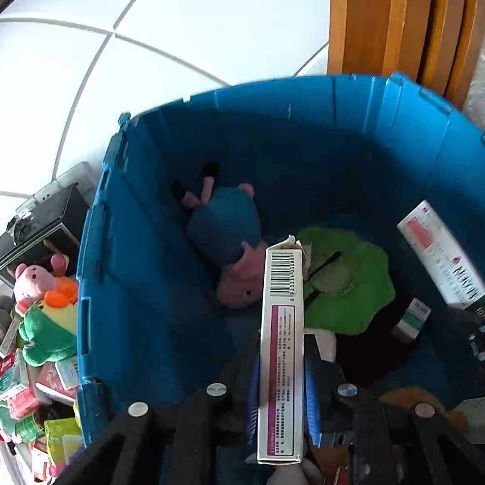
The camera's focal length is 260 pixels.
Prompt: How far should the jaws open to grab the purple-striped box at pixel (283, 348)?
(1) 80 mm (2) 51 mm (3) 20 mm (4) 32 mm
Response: 3

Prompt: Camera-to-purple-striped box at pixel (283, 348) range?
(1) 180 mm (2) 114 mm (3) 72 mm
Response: 2

